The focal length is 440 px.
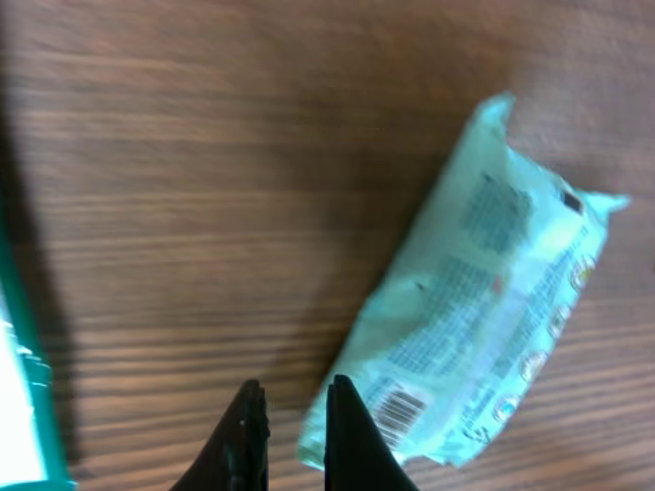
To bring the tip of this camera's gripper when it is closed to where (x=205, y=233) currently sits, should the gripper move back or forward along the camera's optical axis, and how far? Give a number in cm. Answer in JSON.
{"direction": "forward", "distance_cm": 3.5}

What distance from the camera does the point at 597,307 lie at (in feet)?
0.697

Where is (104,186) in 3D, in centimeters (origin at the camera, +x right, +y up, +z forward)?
(-6.0, 1.6, 11.5)

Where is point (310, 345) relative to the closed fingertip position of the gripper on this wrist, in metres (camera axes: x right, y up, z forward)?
(0.001, -0.002, 0.062)

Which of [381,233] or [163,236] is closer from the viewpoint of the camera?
[163,236]

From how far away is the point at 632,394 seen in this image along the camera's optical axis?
24.8 cm

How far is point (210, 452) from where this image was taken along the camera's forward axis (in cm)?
6.2

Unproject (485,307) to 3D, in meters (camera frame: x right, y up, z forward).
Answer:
(0.051, -0.020, 0.146)

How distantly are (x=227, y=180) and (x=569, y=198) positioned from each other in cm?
11.0

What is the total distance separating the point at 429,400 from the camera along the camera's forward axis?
15.3 centimetres

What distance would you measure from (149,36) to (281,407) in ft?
0.415

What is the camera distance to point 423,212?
146 mm

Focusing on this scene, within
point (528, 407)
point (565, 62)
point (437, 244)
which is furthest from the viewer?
point (528, 407)

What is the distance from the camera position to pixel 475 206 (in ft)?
0.445

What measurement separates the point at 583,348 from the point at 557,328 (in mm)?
70

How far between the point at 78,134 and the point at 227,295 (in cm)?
6.2

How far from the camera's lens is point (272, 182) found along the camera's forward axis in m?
0.133

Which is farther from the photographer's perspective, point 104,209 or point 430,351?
point 430,351

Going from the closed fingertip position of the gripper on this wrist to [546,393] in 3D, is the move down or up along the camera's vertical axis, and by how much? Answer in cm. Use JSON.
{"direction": "down", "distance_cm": 3.7}

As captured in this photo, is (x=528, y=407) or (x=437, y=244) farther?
(x=528, y=407)

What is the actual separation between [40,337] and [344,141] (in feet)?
0.349

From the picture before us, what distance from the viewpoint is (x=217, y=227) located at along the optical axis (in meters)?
0.130

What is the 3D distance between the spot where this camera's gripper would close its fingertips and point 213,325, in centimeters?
5.4

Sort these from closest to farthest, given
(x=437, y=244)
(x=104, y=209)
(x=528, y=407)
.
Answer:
1. (x=104, y=209)
2. (x=437, y=244)
3. (x=528, y=407)

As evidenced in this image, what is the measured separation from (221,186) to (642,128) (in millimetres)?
172

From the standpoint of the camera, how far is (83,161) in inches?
4.37

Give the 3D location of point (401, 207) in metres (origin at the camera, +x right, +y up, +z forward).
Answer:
(0.025, 0.013, 0.154)
